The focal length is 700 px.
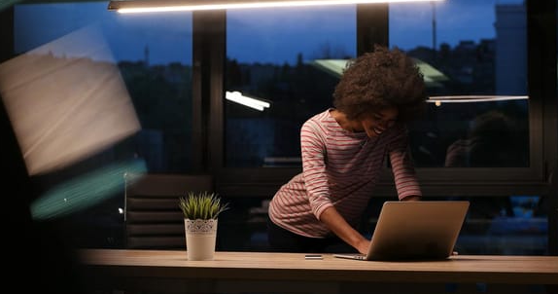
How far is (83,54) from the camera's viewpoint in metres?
4.66

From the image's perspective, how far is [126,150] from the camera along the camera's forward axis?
188 inches

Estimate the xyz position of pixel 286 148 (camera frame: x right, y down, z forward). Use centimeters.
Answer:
(5, 1, 453)

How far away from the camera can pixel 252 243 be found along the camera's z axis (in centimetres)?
451

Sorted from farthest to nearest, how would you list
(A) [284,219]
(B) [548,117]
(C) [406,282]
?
1. (B) [548,117]
2. (A) [284,219]
3. (C) [406,282]

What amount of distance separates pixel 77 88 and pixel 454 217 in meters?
3.05

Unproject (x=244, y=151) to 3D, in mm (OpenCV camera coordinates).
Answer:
(-220, 28, 4502)

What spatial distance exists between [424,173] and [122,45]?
2199 millimetres

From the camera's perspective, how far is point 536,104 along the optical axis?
421 cm

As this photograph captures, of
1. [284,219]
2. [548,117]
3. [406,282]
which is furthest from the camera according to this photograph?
[548,117]

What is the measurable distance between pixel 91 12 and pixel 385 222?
10.9 feet

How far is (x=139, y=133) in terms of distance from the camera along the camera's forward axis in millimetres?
4830

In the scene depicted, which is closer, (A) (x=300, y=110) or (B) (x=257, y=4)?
(B) (x=257, y=4)

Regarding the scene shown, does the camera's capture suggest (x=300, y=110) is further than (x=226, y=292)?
Yes

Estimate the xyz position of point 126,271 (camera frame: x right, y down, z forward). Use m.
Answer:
(-0.36, 0.29, 1.68)

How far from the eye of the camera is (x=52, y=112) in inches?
131

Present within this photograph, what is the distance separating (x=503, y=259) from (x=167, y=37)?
9.85ft

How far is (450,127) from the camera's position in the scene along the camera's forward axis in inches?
172

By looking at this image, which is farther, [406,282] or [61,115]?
[61,115]

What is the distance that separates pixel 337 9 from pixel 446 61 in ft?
2.47

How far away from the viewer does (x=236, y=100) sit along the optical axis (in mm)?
4524

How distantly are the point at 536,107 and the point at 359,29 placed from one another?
1.16 meters

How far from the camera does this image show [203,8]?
3373mm
